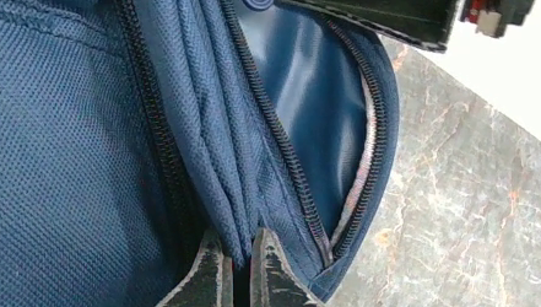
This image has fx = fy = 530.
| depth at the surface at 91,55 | 12 cm. |
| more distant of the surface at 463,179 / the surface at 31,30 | The surface at 463,179. |
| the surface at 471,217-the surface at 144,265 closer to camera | The surface at 144,265. |
